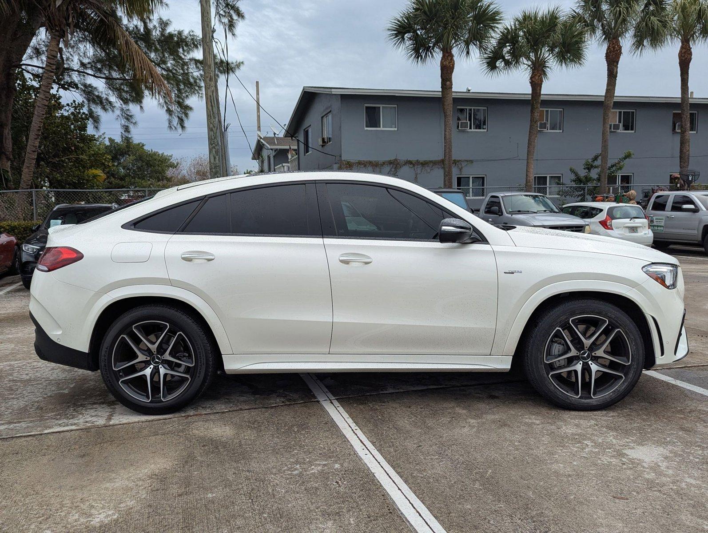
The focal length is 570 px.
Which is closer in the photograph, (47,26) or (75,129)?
(47,26)

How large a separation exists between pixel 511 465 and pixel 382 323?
121 centimetres

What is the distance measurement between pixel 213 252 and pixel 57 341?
1235 mm

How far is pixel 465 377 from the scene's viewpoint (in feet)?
15.8

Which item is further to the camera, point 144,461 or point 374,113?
point 374,113

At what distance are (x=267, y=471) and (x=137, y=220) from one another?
1.96 m

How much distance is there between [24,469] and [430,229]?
291cm

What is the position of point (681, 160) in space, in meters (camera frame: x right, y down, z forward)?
(13.05, -4.24, 22.56)

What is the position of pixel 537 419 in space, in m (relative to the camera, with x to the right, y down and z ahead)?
(1.26, 1.05, 3.87)

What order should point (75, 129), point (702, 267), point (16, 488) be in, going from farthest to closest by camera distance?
point (75, 129)
point (702, 267)
point (16, 488)

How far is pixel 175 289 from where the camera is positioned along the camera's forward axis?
380cm

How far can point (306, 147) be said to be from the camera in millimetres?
30453

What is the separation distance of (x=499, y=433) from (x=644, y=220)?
11.8m

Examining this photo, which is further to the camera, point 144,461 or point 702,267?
point 702,267

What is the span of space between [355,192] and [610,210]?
11.5 meters

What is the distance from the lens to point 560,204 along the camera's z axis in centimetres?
2436

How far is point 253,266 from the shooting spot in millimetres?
3816

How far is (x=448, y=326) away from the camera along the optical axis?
12.8ft

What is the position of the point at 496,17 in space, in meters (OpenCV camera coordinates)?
(5.02, -8.80, 19.95)

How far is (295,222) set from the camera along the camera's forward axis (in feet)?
13.0

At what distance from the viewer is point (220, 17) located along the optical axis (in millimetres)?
16703

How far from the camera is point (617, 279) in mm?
3881

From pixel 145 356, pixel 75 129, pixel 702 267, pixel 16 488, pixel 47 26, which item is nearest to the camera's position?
pixel 16 488
